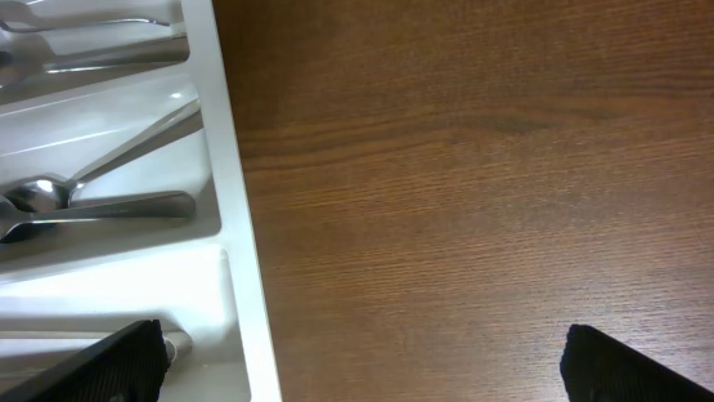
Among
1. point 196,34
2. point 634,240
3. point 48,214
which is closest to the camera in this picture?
point 196,34

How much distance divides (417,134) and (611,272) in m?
0.15

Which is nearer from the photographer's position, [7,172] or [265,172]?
[265,172]

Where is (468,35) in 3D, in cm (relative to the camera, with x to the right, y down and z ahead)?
(7.4, -10.9, 27.0)

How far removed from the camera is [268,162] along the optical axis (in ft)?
0.95

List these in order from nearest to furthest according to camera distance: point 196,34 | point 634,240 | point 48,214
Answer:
point 196,34
point 634,240
point 48,214

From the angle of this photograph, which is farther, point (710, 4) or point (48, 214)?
point (48, 214)

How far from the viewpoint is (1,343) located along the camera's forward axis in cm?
32.2

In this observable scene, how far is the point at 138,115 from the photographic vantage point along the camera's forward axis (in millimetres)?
290

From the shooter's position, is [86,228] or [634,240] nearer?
[634,240]

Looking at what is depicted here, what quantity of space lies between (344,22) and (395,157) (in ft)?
0.32

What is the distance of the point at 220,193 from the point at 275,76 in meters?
0.10

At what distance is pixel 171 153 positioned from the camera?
0.983ft

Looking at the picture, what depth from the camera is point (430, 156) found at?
27.6 cm

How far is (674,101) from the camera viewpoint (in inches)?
10.02

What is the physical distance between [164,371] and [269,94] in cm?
22.2

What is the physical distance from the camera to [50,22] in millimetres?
303

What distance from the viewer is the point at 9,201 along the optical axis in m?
0.31

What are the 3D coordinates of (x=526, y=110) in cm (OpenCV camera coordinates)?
(11.0, -5.9, 26.7)

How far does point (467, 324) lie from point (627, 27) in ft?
0.70

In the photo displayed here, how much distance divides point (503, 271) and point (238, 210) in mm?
171

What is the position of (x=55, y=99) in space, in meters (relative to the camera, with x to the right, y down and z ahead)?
(-0.191, -0.064, 0.263)

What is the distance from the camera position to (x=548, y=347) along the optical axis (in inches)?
10.66
